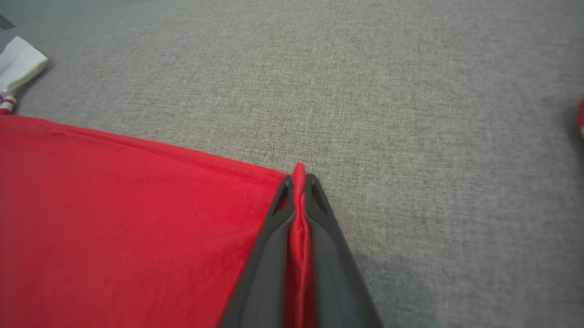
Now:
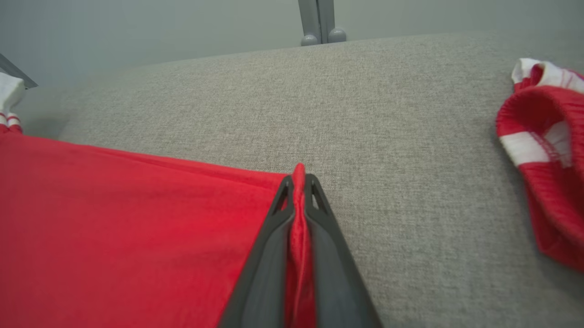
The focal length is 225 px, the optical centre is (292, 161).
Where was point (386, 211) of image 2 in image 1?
[424, 219]
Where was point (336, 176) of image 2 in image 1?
[360, 166]
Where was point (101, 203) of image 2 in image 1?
[64, 180]
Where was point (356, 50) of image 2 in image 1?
out of view
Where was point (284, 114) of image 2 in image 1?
[292, 74]
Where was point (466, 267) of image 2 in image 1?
[522, 302]
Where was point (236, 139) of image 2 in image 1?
[230, 104]
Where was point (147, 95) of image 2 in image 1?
[124, 42]
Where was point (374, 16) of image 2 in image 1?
out of view
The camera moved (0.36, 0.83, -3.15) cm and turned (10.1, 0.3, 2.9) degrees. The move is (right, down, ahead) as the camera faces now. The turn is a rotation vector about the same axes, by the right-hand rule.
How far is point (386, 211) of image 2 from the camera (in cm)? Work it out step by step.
In image 1: (424, 219)
Lens distortion: small
With the camera's turn undone = (424, 219) rotated by (-10.1, -0.3, -2.9) degrees = (434, 256)
Disparity in x = 434 - 386 = 48 px
Pixels from centre = 434 - 292 = 142 px
Depth = (focal length * move right - pixels from centre * move ahead) / disparity = (225 * 0.36 - 142 * (-3.15)) / 48 = (81 - (-447.3)) / 48 = 528.3 / 48 = 11.0 cm
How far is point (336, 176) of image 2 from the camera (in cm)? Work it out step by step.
In image 1: (360, 166)
Lens distortion: small
With the camera's turn undone = (360, 166) rotated by (-10.1, -0.3, -2.9) degrees = (361, 203)
Disparity in y = 203 - 176 = 27 px
Pixels from centre = 203 - 161 = 42 px
Depth = (focal length * move down - pixels from centre * move ahead) / disparity = (225 * 0.83 - 42 * (-3.15)) / 27 = (186.75 - (-132.3)) / 27 = 319.05 / 27 = 11.8 cm
